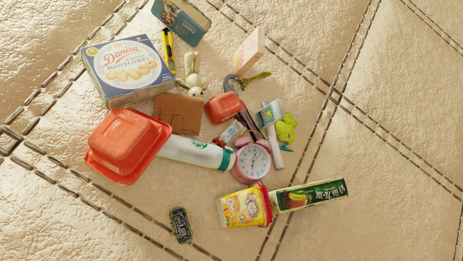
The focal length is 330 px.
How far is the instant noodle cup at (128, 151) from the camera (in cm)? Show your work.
Opposite edges: (146, 114), (101, 174)
Real size across the line of sight ≈ 17.7 cm
Size in the image = √((146 - 101)² + (174 - 114)²) = 75 px
Distance from the camera = focal length × real size / size in the image = 330 × 17.7 / 75 = 77.9 cm
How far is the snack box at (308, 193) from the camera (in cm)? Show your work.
Opposite edges: (270, 203), (346, 186)
Real size across the line of sight ≈ 22.4 cm
Size in the image = √((346 - 270)² + (203 - 186)²) = 78 px
Distance from the camera = focal length × real size / size in the image = 330 × 22.4 / 78 = 94.8 cm
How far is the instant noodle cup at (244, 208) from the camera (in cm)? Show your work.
Opposite edges: (217, 205), (270, 205)
Real size across the line of sight ≈ 14.2 cm
Size in the image = 270 - 217 = 53 px
Distance from the camera = focal length × real size / size in the image = 330 × 14.2 / 53 = 88.4 cm
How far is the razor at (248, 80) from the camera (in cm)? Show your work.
Opposite edges: (241, 86), (268, 71)
Real size across the line of sight ≈ 9.9 cm
Size in the image = √((268 - 241)² + (86 - 71)²) = 31 px
Distance from the camera = focal length × real size / size in the image = 330 × 9.9 / 31 = 105.4 cm
